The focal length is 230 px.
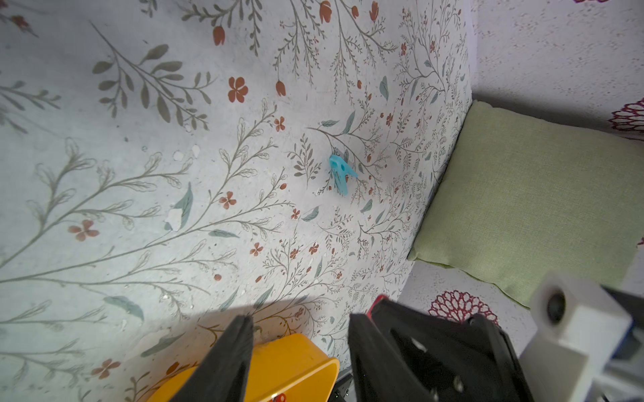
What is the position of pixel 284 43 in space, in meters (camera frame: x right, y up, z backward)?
(-0.017, 0.115, -0.176)

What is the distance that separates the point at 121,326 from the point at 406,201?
47.4 centimetres

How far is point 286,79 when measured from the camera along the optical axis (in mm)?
187

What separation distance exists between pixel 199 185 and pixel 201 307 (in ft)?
0.350

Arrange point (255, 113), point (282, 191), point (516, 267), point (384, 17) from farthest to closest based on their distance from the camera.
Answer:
point (516, 267) > point (384, 17) > point (282, 191) > point (255, 113)

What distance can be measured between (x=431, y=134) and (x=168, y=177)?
0.474 m

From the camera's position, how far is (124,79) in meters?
0.120

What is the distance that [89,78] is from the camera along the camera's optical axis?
11.1cm

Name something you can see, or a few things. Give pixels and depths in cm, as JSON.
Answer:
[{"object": "teal clothespin", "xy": [339, 174], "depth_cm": 26.7}]

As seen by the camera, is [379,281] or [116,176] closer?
[116,176]

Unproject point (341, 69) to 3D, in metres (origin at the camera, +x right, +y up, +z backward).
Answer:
(0.035, 0.122, -0.225)

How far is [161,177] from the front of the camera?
0.480 ft

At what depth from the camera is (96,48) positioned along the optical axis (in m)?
0.109

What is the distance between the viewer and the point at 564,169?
0.468 metres

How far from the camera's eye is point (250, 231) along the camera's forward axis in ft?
0.691

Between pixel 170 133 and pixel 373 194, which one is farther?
pixel 373 194

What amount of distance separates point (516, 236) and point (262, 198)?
58.3 centimetres

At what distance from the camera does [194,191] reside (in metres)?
0.164
